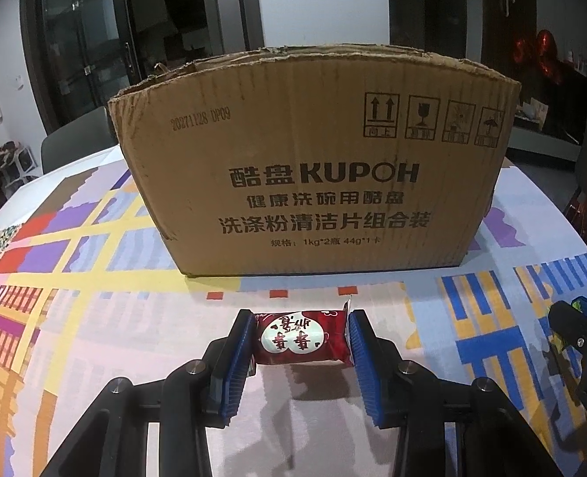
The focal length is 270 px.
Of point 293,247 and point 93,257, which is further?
point 93,257

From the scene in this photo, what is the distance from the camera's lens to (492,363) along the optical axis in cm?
12.9

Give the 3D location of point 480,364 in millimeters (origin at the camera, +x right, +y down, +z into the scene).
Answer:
(122, 81, 132)

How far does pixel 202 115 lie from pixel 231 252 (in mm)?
98

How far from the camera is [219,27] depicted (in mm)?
1108

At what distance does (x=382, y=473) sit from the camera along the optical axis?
0.096 m

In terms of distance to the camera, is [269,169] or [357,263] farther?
[357,263]

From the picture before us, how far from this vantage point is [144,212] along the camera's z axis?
0.298m

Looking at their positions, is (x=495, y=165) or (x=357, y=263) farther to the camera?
(x=357, y=263)

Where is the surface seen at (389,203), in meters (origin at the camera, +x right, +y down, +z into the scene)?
(0.056, -0.020, 0.150)

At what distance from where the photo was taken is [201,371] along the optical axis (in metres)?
0.068

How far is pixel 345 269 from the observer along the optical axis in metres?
0.195

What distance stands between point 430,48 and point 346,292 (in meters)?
3.493

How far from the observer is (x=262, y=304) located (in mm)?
189

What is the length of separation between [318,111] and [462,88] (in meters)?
0.073

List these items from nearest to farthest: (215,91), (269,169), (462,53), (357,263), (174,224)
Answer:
1. (215,91)
2. (269,169)
3. (174,224)
4. (357,263)
5. (462,53)

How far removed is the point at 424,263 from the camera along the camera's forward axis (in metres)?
0.186

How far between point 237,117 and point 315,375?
0.486ft

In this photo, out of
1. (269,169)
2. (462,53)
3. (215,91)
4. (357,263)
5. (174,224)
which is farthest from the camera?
(462,53)

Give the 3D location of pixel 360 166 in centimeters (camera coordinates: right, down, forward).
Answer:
(3.4, -3.8, 13.4)

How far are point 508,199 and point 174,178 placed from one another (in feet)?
1.142

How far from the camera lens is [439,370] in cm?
13.6

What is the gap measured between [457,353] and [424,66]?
6.60 inches
